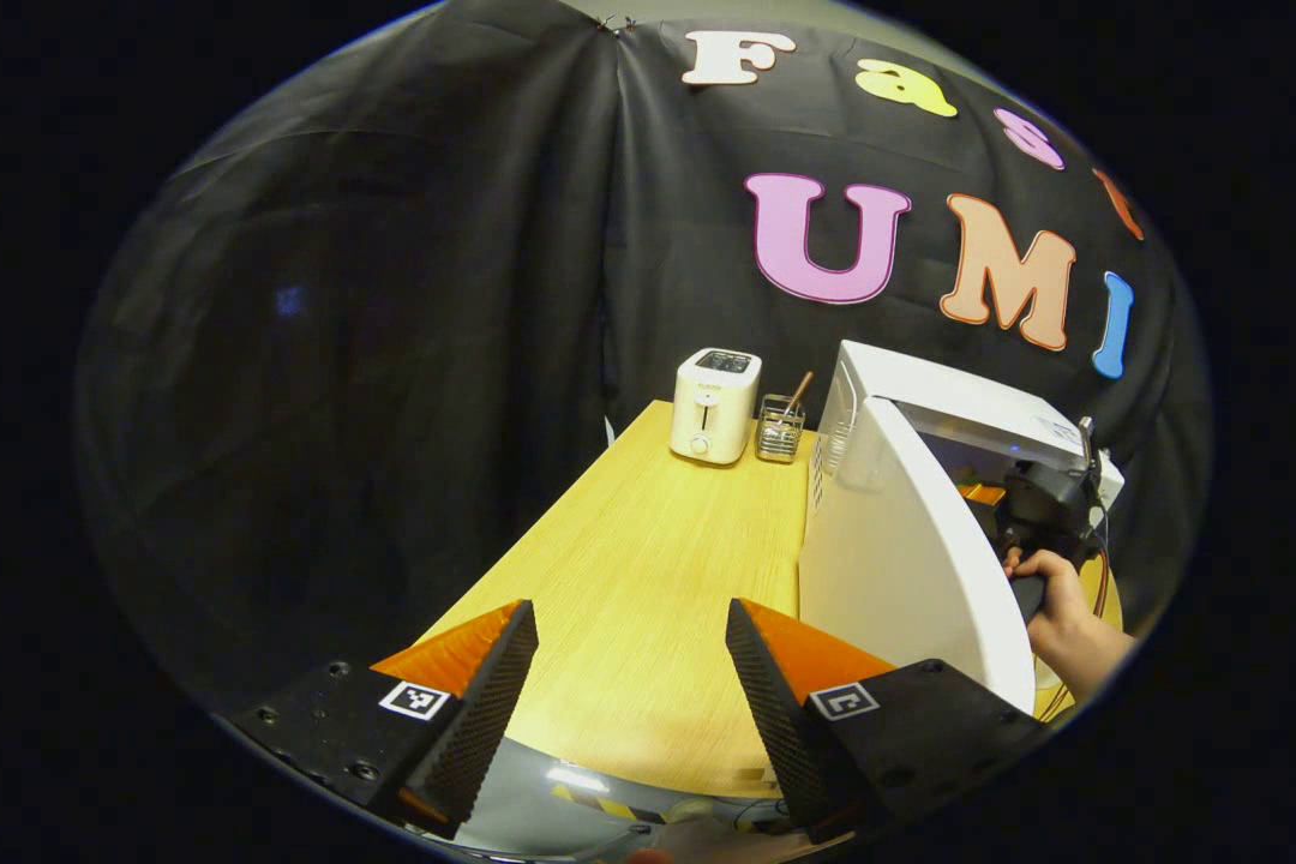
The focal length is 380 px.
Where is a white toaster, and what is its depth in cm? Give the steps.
Position in the image: (714, 405)
Opposite edges: (674, 400), (752, 412)
Span in the image = sqrt((752 - 674)^2 + (412 - 400)^2) = 79 px
True span: about 13.1 cm
Distance = focal length * true span / span in the image = 380 * 13.1 / 79 = 63.0 cm
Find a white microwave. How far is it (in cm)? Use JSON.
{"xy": [954, 402], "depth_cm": 30.8}
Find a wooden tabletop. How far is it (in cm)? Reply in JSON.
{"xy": [648, 564], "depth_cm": 42.7}
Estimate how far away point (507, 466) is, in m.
0.672
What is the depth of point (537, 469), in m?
0.805
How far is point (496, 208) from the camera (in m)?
0.457
